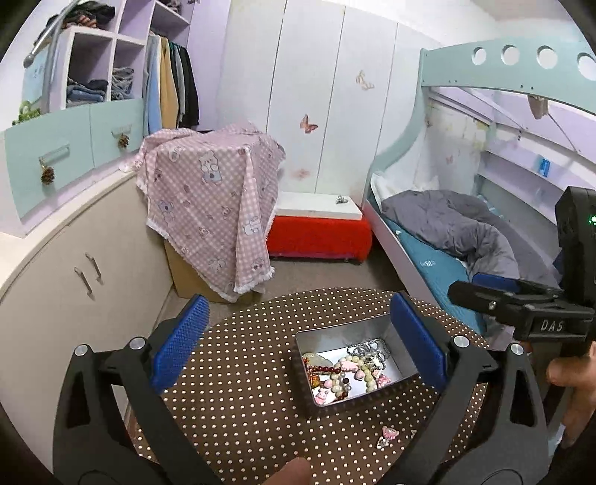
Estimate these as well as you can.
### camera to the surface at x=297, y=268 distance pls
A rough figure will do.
149 centimeters

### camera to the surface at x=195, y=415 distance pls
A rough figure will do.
18 centimeters

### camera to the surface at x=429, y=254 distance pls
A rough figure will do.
102 centimeters

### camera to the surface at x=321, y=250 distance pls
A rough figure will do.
149 centimeters

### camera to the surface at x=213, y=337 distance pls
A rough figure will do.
28 centimeters

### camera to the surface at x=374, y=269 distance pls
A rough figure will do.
156 centimeters

